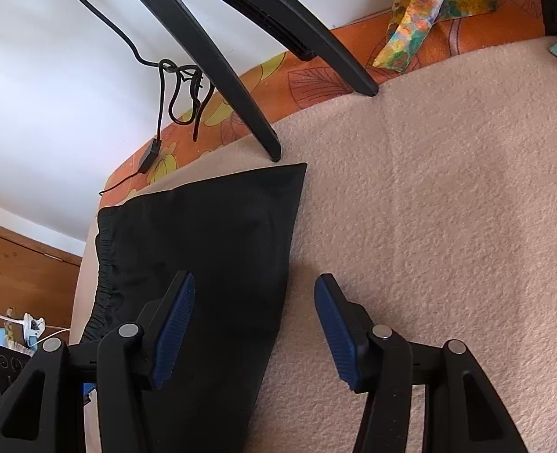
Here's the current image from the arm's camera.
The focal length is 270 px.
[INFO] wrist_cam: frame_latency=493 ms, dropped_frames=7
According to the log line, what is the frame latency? The frame latency is 493 ms.
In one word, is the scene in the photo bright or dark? Bright
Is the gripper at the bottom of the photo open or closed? It is open.
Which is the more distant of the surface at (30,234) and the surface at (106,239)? The surface at (30,234)
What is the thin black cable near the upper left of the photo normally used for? Carrying power or signals
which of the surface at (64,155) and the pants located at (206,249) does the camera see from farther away The surface at (64,155)
